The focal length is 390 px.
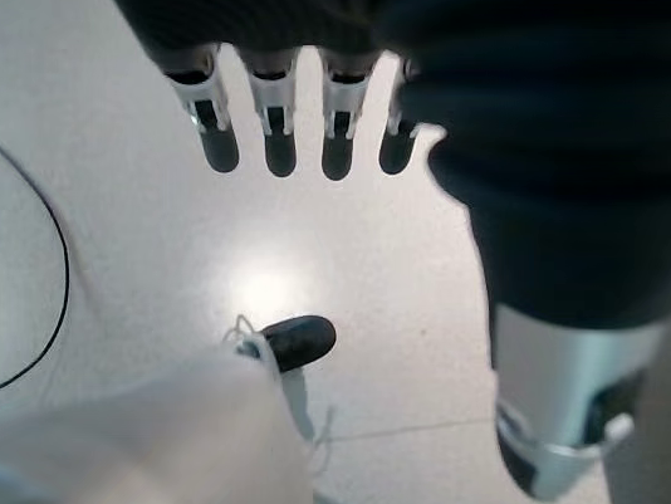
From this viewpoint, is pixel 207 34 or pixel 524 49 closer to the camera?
pixel 524 49

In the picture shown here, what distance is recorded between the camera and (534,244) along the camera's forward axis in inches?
2.56

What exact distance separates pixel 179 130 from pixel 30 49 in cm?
28.0

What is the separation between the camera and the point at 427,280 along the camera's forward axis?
25.19 inches

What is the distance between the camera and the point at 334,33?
0.294ft

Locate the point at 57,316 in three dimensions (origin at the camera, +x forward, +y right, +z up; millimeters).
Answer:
(526, -389, -90)

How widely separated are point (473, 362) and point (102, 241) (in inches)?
23.44

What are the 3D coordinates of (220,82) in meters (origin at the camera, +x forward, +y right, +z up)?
(0.139, -0.039, 0.057)

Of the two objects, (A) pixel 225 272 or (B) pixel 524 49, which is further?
(A) pixel 225 272

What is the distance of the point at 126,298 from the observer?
54.9 cm

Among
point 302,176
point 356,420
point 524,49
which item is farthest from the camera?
point 302,176

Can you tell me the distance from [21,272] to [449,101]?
66.4cm

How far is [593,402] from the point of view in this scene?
0.074 meters

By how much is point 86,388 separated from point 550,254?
0.602m

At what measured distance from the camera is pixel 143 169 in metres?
0.621

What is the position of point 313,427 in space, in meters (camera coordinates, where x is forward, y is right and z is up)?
(0.540, -0.032, -0.255)

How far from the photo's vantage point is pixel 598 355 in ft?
0.229

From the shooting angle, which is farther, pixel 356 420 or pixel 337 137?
pixel 356 420

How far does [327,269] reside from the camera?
614 millimetres

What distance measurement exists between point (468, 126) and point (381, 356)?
0.556 metres

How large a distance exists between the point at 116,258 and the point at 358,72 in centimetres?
54.1

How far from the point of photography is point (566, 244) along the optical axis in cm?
6.3

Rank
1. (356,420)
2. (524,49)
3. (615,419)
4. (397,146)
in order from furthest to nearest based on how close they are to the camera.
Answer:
(356,420) > (397,146) > (615,419) > (524,49)
